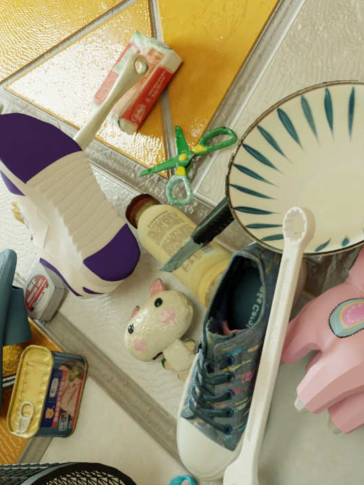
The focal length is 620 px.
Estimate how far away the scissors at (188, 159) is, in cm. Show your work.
Edge pixels: (229, 128), (171, 204)
Actual size across the line of sight ≈ 10.7 cm
Apparent size = √((229 − 171)² + (204 − 128)²) = 96 px
Depth = focal length × actual size ÷ apparent size = 620 × 10.7 ÷ 96 = 69.1 cm
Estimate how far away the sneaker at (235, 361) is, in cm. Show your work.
Edge pixels: (252, 243), (199, 479)
Actual size across the line of sight ≈ 21.6 cm
Apparent size = √((252 − 199)² + (479 − 243)²) = 242 px
Depth = focal length × actual size ÷ apparent size = 620 × 21.6 ÷ 242 = 55.3 cm
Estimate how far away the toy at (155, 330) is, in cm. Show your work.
Edge pixels: (180, 291), (146, 362)
Actual size across the line of sight ≈ 8.1 cm
Apparent size = √((180 − 146)² + (362 − 291)²) = 79 px
Depth = focal length × actual size ÷ apparent size = 620 × 8.1 ÷ 79 = 63.6 cm
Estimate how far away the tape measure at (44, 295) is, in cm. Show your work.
Edge pixels: (54, 273), (29, 317)
Actual size across the line of sight ≈ 6.5 cm
Apparent size = √((54 − 29)² + (317 − 273)²) = 51 px
Depth = focal length × actual size ÷ apparent size = 620 × 6.5 ÷ 51 = 79.0 cm
